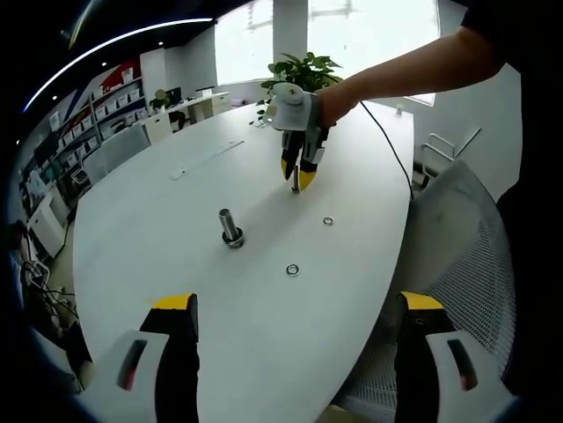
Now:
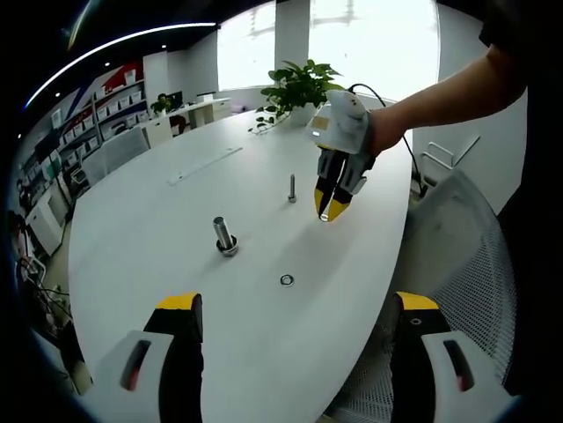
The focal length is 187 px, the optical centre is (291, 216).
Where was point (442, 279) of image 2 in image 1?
[445, 268]
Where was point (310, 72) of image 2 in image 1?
[309, 65]
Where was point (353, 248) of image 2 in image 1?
[357, 238]
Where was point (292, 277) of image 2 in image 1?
[297, 266]
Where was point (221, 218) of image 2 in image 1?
[226, 210]
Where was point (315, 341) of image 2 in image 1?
[322, 330]
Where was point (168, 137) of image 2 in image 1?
[168, 133]
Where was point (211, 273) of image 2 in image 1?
[217, 265]
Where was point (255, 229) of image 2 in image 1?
[260, 220]
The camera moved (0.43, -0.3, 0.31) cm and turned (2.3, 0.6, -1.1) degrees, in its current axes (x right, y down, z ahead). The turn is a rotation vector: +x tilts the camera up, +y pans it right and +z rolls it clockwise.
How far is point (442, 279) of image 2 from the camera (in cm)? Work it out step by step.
Same point in image 1: (445, 268)
Lens distortion: too large to triangulate
Estimated depth ≈ 18.5 cm
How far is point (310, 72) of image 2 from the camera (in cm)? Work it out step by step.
Same point in image 1: (309, 65)
Lens distortion: too large to triangulate
Estimated depth ≈ 71.7 cm
